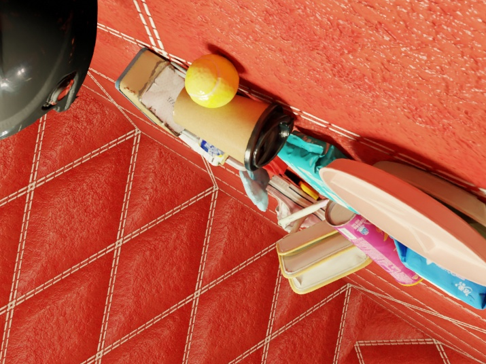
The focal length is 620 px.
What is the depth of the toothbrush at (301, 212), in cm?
114.9
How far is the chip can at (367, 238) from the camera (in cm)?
102.6
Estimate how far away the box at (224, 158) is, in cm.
114.8
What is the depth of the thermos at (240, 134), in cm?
80.7
